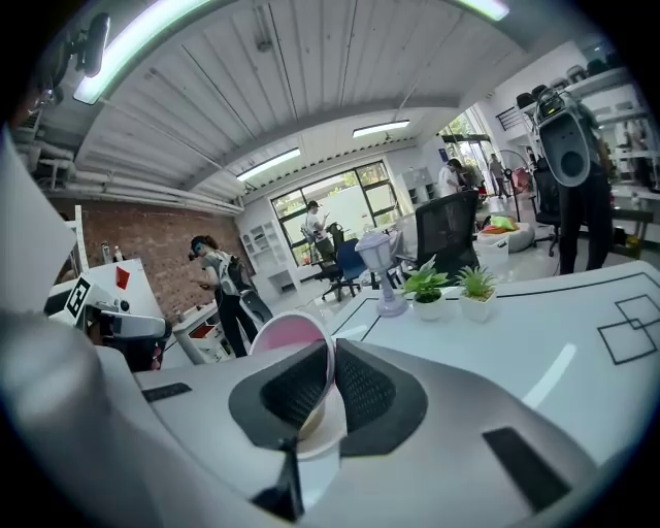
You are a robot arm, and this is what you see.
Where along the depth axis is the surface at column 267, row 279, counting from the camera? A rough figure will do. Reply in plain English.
From the lens, the surface at column 267, row 279 is about 384 centimetres away.
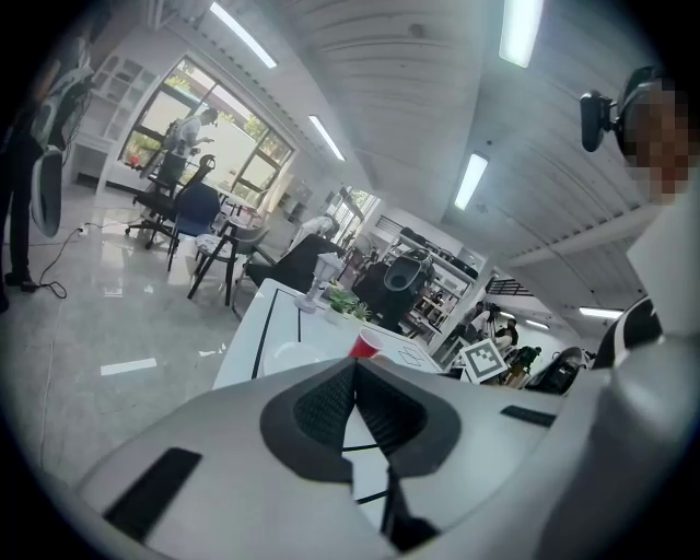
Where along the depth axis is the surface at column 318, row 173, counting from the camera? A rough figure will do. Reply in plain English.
From the lens, the surface at column 318, row 173 is about 458 centimetres away.
